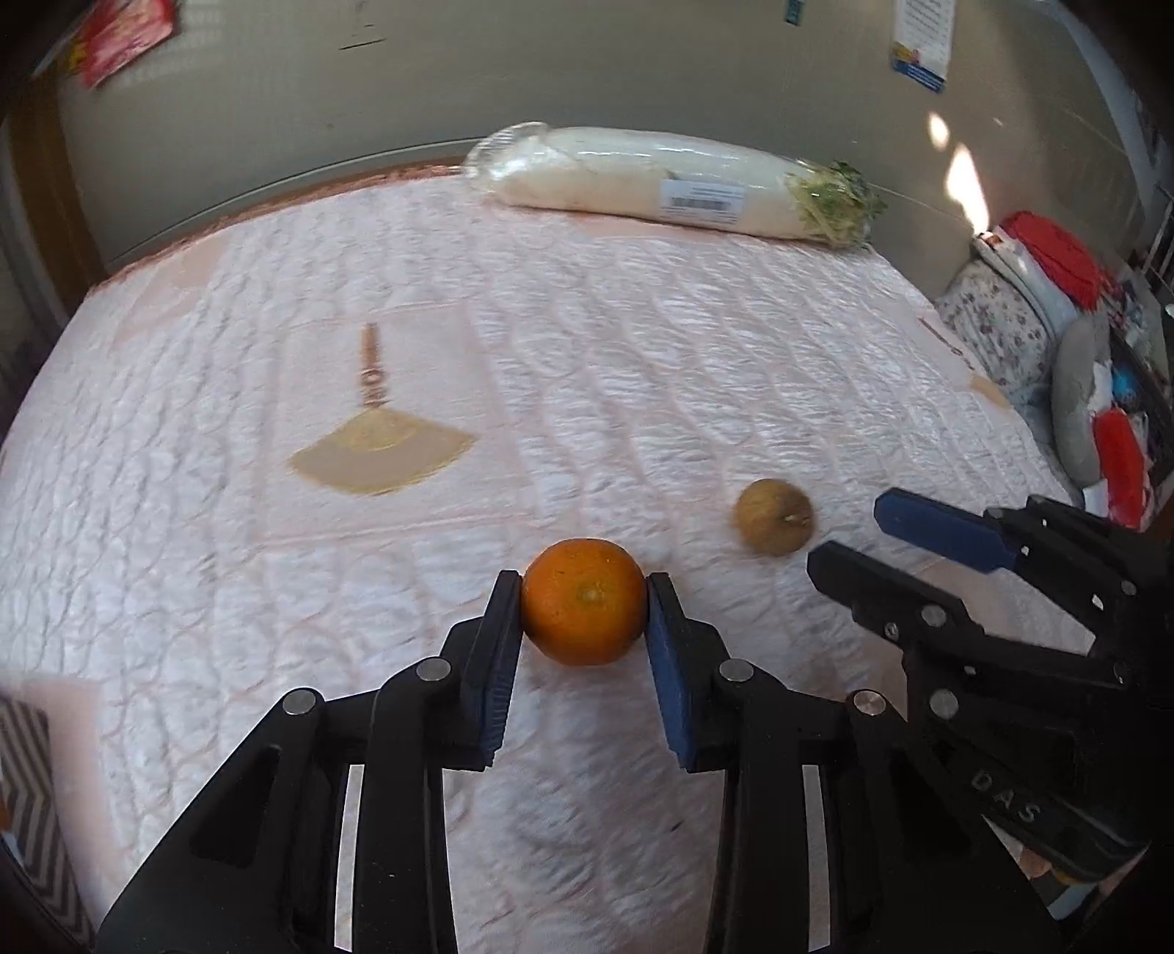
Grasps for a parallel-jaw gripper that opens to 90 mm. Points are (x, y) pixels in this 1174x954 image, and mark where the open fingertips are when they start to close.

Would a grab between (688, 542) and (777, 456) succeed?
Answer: No

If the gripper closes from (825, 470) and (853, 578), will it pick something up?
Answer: No

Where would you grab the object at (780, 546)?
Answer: [[718, 477], [820, 571]]

